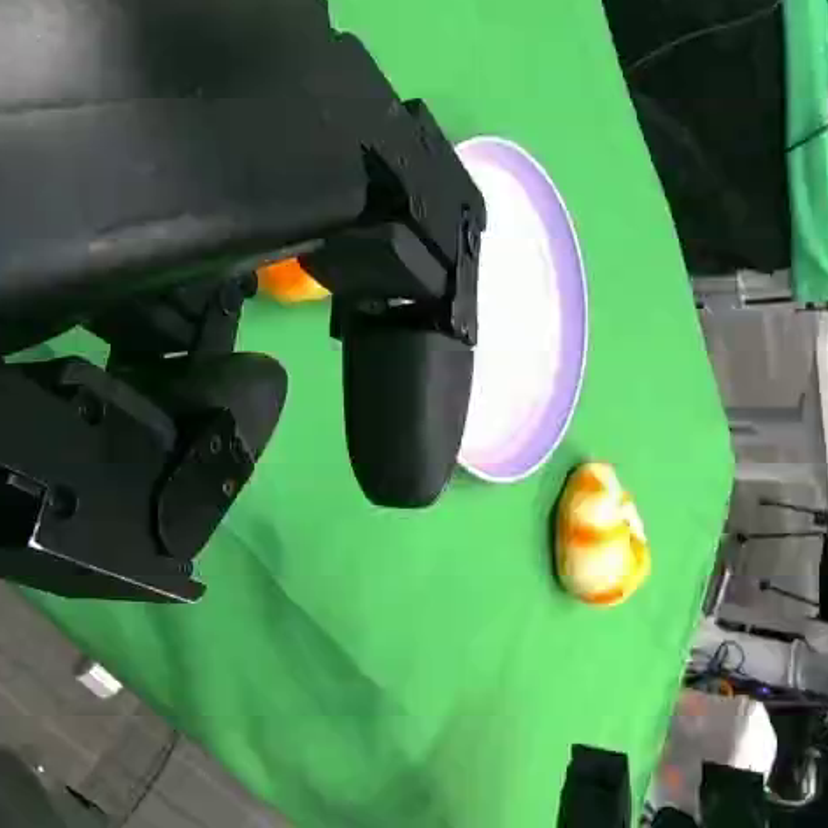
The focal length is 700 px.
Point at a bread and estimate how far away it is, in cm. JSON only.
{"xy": [600, 535], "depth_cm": 47.4}
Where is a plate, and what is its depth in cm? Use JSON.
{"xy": [530, 320], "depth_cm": 45.5}
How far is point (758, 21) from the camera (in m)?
0.809
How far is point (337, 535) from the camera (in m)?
0.327
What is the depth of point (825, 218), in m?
0.927
